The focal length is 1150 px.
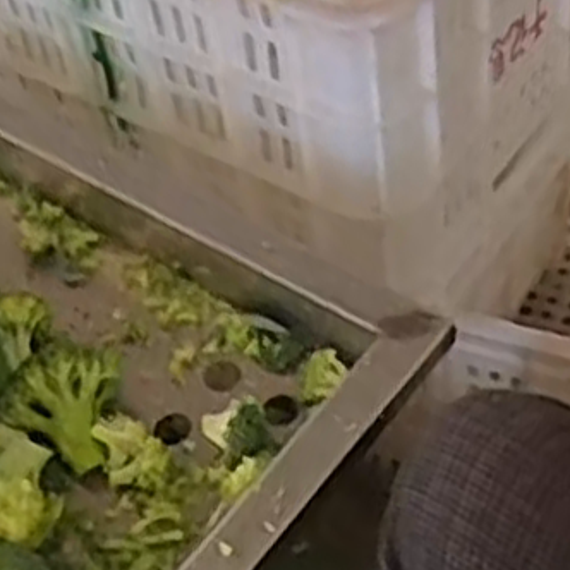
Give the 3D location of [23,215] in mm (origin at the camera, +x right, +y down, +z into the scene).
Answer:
(-162, -44, 728)

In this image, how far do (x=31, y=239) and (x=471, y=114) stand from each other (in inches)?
11.41

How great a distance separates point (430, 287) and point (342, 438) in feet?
0.860

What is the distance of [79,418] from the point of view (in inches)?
23.56

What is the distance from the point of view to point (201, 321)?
0.653 meters

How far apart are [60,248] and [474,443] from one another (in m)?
0.329

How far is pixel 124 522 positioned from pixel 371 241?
9.36 inches

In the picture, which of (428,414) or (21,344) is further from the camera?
(428,414)

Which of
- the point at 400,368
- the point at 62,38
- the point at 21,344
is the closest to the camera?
the point at 400,368

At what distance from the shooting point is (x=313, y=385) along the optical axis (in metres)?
0.596

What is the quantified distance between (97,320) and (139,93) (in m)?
0.188

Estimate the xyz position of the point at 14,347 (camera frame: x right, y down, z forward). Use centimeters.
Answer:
(-14.6, 3.4, 63.8)

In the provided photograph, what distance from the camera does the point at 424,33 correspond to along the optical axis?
24.28 inches

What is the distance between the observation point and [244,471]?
55.7 centimetres

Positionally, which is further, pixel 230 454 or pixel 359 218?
pixel 359 218

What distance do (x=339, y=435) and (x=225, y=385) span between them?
108mm

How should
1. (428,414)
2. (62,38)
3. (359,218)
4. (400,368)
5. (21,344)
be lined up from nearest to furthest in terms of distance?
1. (400,368)
2. (21,344)
3. (359,218)
4. (62,38)
5. (428,414)

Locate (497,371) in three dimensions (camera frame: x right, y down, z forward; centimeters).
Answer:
(15.6, 6.4, 83.5)

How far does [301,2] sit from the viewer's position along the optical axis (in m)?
0.604

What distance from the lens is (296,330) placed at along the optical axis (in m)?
0.629

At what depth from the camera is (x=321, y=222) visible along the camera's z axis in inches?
28.75

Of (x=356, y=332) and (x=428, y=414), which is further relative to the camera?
(x=428, y=414)

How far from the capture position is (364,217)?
0.703 m
